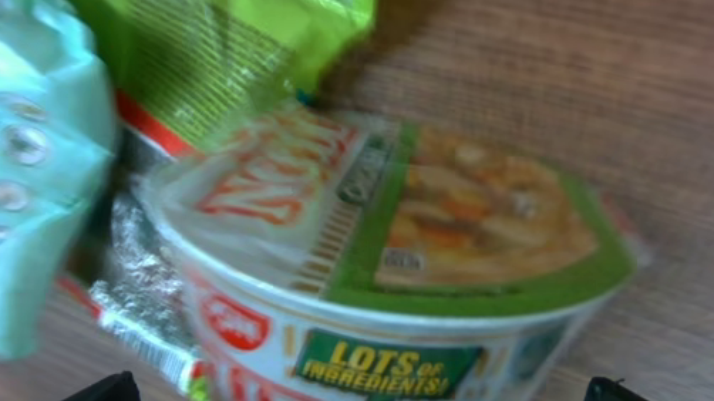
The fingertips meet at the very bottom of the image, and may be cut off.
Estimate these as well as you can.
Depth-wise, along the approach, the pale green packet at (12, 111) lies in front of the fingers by 0.06 meters.
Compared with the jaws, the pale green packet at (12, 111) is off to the left.
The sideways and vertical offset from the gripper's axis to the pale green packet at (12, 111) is 0.10 meters to the left and 0.05 meters up.
